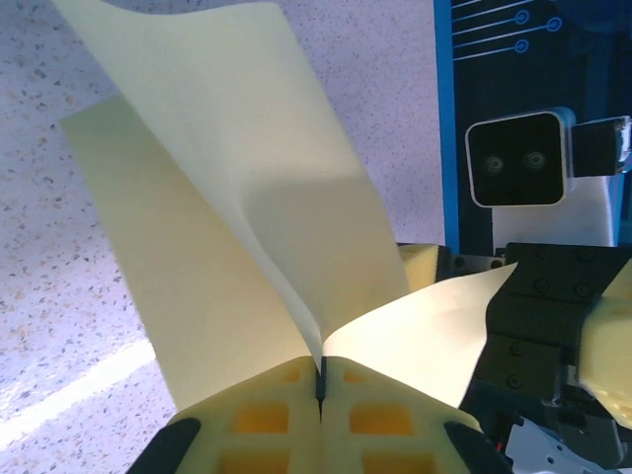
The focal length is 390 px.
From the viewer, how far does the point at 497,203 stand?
0.188 m

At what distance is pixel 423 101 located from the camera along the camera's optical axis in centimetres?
51.4

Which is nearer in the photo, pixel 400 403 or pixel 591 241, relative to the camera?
pixel 400 403

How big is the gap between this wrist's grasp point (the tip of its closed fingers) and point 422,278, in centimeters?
10.2

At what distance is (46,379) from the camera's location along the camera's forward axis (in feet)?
0.662

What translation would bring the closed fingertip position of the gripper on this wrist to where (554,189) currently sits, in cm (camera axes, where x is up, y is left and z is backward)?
(5.5, -10.4, -7.6)

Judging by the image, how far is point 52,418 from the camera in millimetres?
205

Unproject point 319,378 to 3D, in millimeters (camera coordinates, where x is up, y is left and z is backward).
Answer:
(-28, -1, -77)

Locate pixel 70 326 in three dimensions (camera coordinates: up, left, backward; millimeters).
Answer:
(-49, 134, -208)

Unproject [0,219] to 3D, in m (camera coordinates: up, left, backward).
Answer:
(0.008, 0.151, -0.181)

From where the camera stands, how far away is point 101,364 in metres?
0.222

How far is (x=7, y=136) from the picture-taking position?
0.181 metres

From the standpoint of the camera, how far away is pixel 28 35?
0.184 m

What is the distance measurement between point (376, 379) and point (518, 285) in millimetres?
131

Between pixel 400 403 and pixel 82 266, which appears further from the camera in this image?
pixel 82 266

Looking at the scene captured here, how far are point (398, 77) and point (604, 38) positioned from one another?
0.913 feet

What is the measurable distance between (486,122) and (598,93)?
0.460m

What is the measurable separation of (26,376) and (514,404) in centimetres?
41.5

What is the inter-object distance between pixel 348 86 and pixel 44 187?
284mm

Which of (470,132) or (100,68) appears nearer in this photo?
(470,132)

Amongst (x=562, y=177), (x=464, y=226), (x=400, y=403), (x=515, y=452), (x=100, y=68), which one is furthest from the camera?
(x=464, y=226)

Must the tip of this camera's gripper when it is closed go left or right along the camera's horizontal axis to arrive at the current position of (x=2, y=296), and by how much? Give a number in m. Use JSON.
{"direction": "left", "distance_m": 0.153}

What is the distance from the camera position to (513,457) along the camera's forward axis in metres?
0.358

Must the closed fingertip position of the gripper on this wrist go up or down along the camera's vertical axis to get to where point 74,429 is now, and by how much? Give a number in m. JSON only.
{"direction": "down", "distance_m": 0.074}

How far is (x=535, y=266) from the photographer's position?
0.176 metres

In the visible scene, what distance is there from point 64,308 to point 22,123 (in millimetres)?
96

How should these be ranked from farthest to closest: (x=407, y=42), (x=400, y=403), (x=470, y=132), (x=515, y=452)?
(x=407, y=42), (x=515, y=452), (x=470, y=132), (x=400, y=403)
